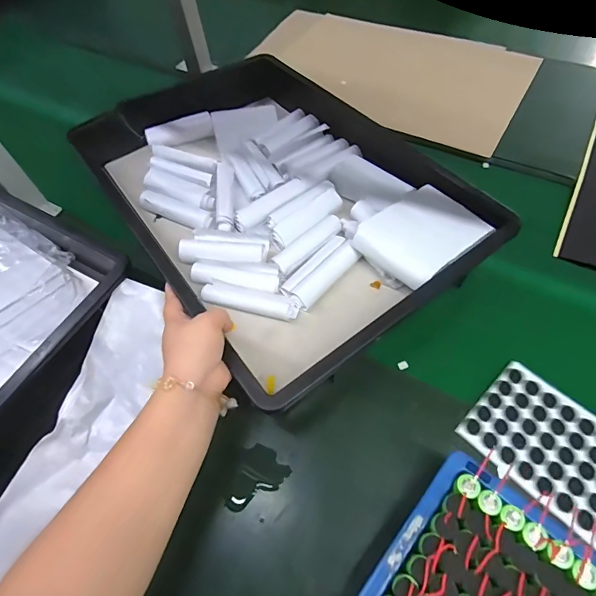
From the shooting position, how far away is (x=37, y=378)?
43.9cm

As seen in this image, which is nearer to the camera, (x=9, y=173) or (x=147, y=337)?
(x=147, y=337)

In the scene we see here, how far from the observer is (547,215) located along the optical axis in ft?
1.922

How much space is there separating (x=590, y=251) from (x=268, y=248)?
1.436 ft

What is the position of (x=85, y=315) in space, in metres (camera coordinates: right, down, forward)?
(-0.242, 0.020, 0.464)

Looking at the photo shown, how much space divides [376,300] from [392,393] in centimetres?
11.5

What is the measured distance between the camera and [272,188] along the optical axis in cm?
61.3

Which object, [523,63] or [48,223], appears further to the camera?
[523,63]

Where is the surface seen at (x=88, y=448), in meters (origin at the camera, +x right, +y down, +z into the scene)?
(-0.234, 0.168, 0.456)

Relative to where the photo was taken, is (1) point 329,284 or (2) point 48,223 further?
(2) point 48,223

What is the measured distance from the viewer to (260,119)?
723 mm

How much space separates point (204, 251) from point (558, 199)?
517 mm

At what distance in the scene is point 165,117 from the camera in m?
0.720

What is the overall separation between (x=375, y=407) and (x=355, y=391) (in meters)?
0.030

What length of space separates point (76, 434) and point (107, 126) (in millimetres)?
476

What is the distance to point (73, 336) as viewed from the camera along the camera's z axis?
459 mm

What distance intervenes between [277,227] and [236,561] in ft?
1.285

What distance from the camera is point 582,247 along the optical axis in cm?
55.7

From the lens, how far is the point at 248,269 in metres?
0.534

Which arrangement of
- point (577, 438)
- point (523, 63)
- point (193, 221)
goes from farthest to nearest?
point (523, 63), point (193, 221), point (577, 438)

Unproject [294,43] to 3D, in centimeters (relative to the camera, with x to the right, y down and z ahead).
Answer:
(-0.9, -58.4, 93.6)

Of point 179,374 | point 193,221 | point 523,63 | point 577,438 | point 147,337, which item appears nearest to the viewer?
point 179,374

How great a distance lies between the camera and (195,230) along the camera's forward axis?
582 millimetres
